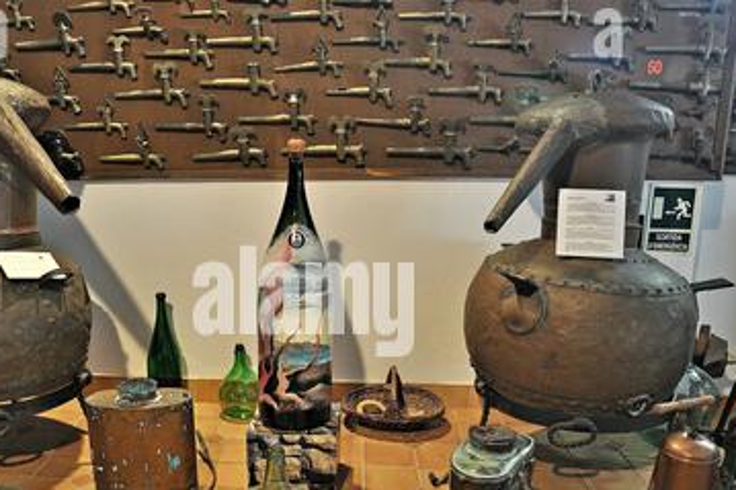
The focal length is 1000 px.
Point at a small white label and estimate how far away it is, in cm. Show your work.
Location: (591, 222)
Edges: (566, 255), (616, 191)
Size in pixels = √((616 - 566)² + (255 - 191)²) = 81 px
True size ≈ 23.8 cm
Depth = focal length · true size / size in pixels = 1000 · 23.8 / 81 = 293.8 cm
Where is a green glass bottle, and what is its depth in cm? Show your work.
Location: (294, 314)
Edges: (294, 140), (294, 429)
Size in pixels = 429 - 140 = 289 px
True size ≈ 86.1 cm
Depth = focal length · true size / size in pixels = 1000 · 86.1 / 289 = 297.9 cm
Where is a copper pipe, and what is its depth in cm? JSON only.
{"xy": [21, 148], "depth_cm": 286.9}
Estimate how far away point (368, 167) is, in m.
3.64
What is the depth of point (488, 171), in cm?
361.2
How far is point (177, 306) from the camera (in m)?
3.86
